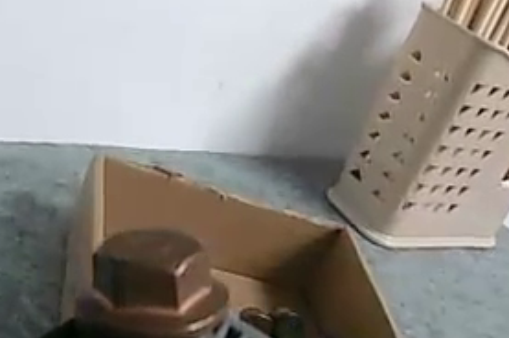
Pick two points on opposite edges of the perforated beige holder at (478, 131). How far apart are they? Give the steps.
Actual size ≈ 15.5 cm
Opposite edges: (405, 246), (508, 49)
Size in the image = √((508 − 405)² + (246 − 49)²) = 222 px
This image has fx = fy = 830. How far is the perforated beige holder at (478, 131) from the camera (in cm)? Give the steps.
Depth = focal length × actual size / size in the image = 830 × 15.5 / 222 = 58.0 cm
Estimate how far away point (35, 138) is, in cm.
52.4
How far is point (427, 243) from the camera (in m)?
0.609
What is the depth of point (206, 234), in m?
0.464
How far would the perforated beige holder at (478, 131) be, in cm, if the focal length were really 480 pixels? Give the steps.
Depth = focal length × actual size / size in the image = 480 × 15.5 / 222 = 33.5 cm
